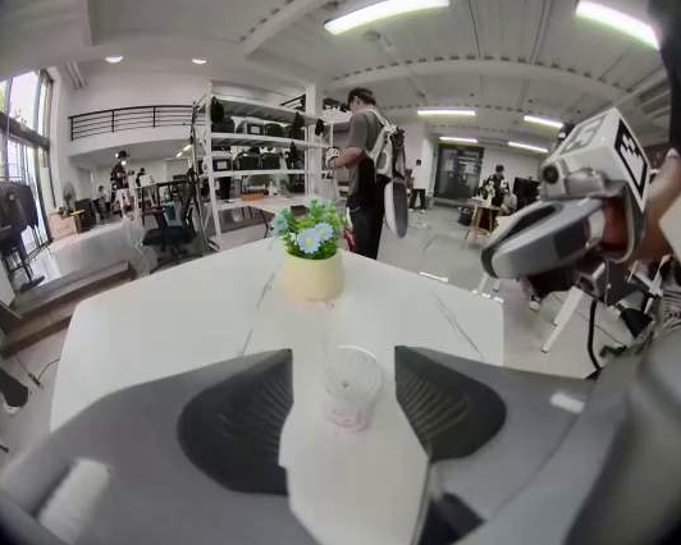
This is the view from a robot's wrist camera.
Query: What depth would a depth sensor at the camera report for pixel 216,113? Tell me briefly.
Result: About 1.4 m.
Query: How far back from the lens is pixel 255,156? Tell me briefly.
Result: Roughly 2.0 m from the viewpoint.
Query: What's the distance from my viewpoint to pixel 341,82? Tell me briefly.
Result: Looks like 2.6 m.
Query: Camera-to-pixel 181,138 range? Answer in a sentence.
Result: Pixel 181,138 sits about 4.8 m away.
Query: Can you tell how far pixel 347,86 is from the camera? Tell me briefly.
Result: Around 2.6 m.
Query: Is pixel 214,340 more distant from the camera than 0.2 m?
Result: Yes.
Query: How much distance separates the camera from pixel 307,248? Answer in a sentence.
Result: Its depth is about 0.3 m.
